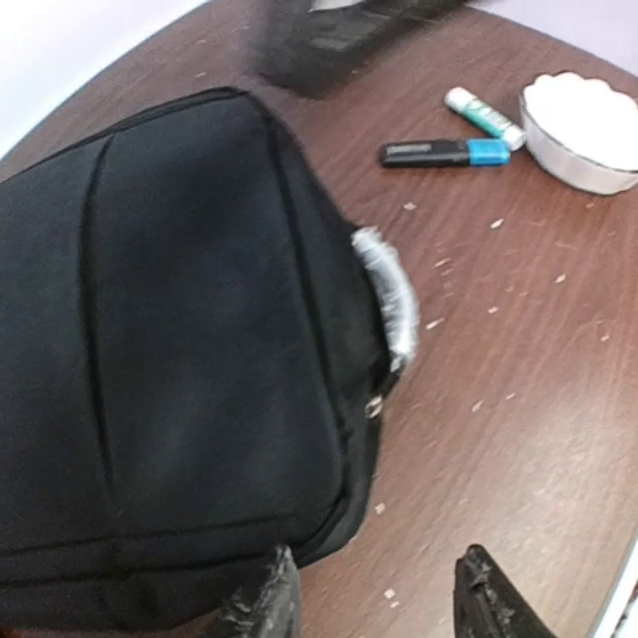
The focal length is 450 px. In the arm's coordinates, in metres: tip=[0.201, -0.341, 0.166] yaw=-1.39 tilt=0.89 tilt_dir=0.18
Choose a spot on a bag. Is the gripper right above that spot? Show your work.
Bag: pixel (163, 359)
Going straight down, the gripper lands at: (375, 551)
Offset right in the picture ≈ -0.091 m
Offset up in the picture ≈ 0.075 m
Picture right, in the arm's axes = (cos(yaw), sin(yaw)) = (cos(-1.39), sin(-1.39)) = (0.180, -0.984)
Picture up, in the arm's axes = (-sin(yaw), cos(yaw)) = (0.984, 0.180)
Move = offset right · picture right + offset up · picture up = -0.091 · (0.180, -0.984) + 0.075 · (0.984, 0.180) = (0.057, 0.103) m
Target = tip + move = (0.201, -0.341) + (0.057, 0.103) = (0.258, -0.238) m
Distance to move = √(0.057² + 0.103²) = 0.118 m
Lined up (within 0.02 m)? 0.118 ≥ 0.02, so no
